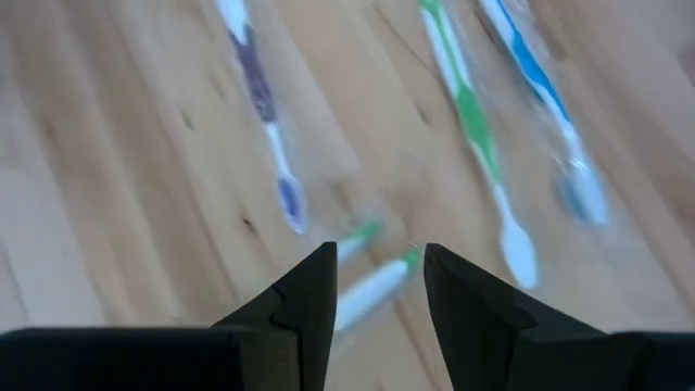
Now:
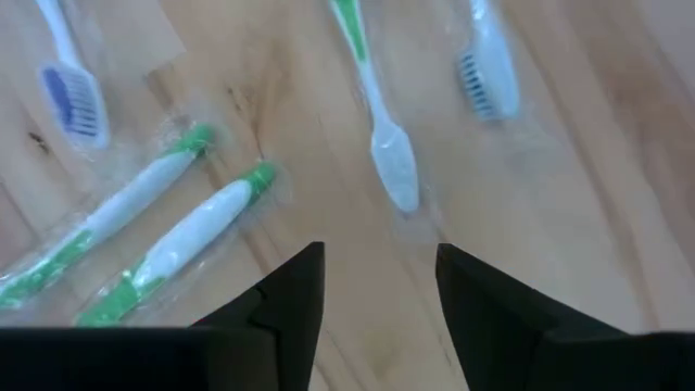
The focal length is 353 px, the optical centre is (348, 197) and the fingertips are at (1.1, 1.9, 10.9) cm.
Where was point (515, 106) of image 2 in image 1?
[605, 218]
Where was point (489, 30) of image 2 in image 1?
[583, 167]
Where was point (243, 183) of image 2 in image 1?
[401, 261]
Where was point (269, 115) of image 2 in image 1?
[420, 214]
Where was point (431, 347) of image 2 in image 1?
out of view
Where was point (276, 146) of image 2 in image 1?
[423, 236]
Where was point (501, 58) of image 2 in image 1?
[592, 185]
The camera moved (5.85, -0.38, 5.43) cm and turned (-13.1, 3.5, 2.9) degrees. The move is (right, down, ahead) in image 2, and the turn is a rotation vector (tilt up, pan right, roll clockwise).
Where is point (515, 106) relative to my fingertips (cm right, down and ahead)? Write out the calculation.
Same point in image 1: (605, 218)
Lens distortion: small
Without the rotation = (605, 218) rotated by (13.1, -3.5, -2.9) degrees = (576, 125)
Parallax in x = 576 - 515 = 61 px
Pixels from centre = 576 - 348 = 228 px
Depth = (focal length * move right - pixels from centre * move ahead) / parallax = (353 * 5.85 - 228 * 5.43) / 61 = (2065.05 - 1238.04) / 61 = 827.01 / 61 = 13.6 cm
Right of the camera = (x - centre x) * depth / focal length = (515 - 348) * 13.6 / 353 = 6.4 cm
Down from the camera = (y - centre y) * depth / focal length = (106 - 197) * 13.6 / 353 = -3.5 cm
From the fingertips = (right, down, depth) - fingertips = (6.4, -3.5, 13.6) - (1.1, 1.9, 10.9) = (5.3, -5.4, 2.7) cm
If I closed now, would that point be between the fingertips? no
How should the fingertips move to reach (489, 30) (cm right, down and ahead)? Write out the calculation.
Same point in image 1: (583, 167)
Lens distortion: small
Without the rotation = (583, 167) rotated by (13.1, -3.5, -2.9) degrees = (560, 74)
Parallax in x = 560 - 489 = 71 px
Pixels from centre = 560 - 348 = 212 px
Depth = (focal length * move right - pixels from centre * move ahead) / parallax = (353 * 5.85 - 212 * 5.43) / 71 = (2065.05 - 1151.16) / 71 = 913.89 / 71 = 12.9 cm
Right of the camera = (x - centre x) * depth / focal length = (489 - 348) * 12.9 / 353 = 5.2 cm
Down from the camera = (y - centre y) * depth / focal length = (30 - 197) * 12.9 / 353 = -6.1 cm
From the fingertips = (right, down, depth) - fingertips = (5.2, -6.1, 12.9) - (1.1, 1.9, 10.9) = (4.1, -8.0, 2.0) cm
If I closed now, would that point be between the fingertips? no
